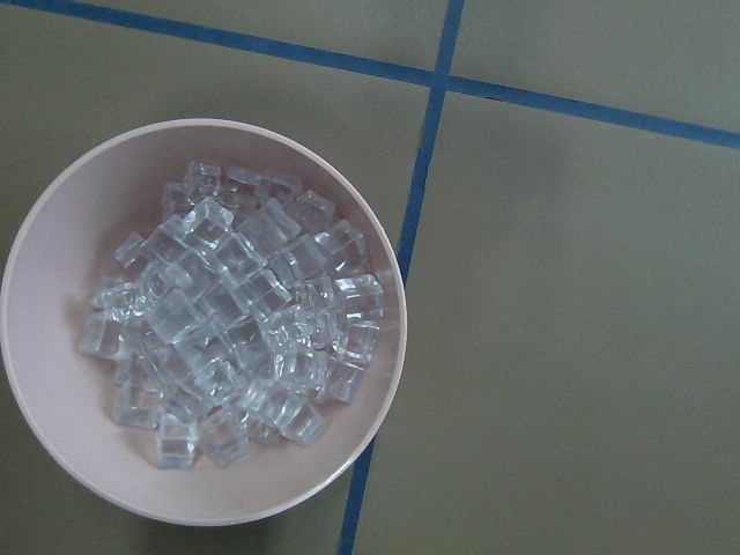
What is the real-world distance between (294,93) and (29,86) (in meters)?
0.176

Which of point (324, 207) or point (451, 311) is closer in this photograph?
point (324, 207)

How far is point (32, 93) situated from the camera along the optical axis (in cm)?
35.3

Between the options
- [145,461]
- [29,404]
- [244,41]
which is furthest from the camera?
[244,41]

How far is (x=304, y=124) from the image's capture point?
0.354m

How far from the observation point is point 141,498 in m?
0.273

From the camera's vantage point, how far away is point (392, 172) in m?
0.355

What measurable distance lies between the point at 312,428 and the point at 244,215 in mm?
131

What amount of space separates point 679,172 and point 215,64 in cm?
31.5

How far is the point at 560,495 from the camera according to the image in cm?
36.3

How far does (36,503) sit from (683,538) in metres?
0.443

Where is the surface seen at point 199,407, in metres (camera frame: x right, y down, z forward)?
(-0.100, 0.077, 0.311)

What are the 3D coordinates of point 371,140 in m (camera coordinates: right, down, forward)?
(0.000, -0.090, 0.354)

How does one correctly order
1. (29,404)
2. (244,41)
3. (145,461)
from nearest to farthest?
(29,404) → (145,461) → (244,41)

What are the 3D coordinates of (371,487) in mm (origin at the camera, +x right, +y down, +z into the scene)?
(0, 144, 363)

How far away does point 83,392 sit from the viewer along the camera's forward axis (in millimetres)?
305

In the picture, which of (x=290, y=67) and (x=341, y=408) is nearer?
(x=341, y=408)

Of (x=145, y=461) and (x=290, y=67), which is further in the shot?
(x=290, y=67)

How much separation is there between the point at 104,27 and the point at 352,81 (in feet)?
0.548

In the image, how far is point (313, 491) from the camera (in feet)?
0.884

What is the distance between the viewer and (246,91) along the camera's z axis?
0.353 metres

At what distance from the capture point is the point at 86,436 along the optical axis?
28.9 cm

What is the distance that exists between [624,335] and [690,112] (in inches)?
6.07
